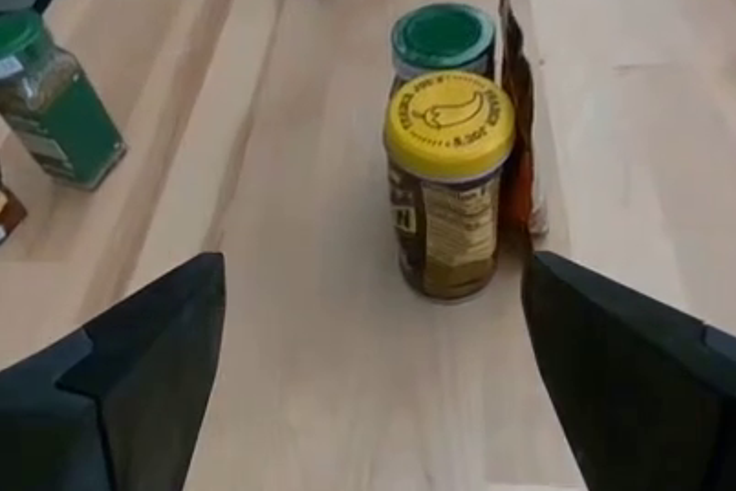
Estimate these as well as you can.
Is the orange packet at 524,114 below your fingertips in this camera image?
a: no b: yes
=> a: no
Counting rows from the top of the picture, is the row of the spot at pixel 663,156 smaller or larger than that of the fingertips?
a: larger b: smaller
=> b: smaller
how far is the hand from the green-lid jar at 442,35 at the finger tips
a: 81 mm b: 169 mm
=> b: 169 mm
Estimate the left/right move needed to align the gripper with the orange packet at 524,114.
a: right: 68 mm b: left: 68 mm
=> a: right: 68 mm
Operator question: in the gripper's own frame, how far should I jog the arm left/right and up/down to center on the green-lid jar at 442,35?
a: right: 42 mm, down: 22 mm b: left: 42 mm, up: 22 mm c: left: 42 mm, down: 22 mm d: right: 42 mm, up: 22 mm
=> d: right: 42 mm, up: 22 mm
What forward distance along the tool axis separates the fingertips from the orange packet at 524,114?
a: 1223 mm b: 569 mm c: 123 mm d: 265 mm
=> c: 123 mm
